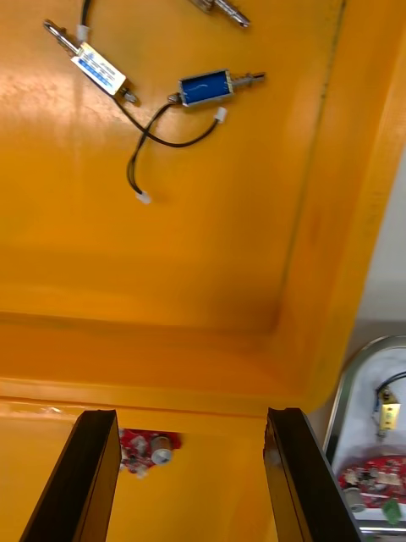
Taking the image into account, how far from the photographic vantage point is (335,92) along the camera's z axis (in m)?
0.198

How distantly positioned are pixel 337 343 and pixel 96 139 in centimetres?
19.2

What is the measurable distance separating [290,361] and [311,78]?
182 millimetres

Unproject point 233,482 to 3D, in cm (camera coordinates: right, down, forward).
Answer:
(3.6, 20.9, 31.4)

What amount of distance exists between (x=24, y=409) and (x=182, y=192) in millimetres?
168

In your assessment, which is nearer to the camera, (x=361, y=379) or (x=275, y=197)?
(x=275, y=197)

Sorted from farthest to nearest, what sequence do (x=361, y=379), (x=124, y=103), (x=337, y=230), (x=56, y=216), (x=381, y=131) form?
(x=361, y=379) > (x=56, y=216) > (x=124, y=103) > (x=337, y=230) > (x=381, y=131)

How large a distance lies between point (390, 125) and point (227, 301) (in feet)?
0.493

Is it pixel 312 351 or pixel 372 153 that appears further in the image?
pixel 312 351

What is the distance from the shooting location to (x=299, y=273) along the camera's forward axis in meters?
0.225

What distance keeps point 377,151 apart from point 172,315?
0.170m

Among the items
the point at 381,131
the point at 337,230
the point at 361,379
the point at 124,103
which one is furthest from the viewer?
the point at 361,379

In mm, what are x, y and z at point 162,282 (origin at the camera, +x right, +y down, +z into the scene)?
(-24, 14, 245)

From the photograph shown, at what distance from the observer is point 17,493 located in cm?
30.9

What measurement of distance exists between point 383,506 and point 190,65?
1.395 feet

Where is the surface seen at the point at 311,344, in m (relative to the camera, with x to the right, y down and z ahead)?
(0.070, 0.049, 0.198)

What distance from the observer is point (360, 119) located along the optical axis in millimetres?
166

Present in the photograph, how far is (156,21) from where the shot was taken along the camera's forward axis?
0.191m

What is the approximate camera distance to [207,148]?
0.215 m

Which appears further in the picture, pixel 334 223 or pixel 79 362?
pixel 79 362

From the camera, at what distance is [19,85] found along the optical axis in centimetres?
20.0

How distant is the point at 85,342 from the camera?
0.231 metres

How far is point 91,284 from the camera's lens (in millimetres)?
244
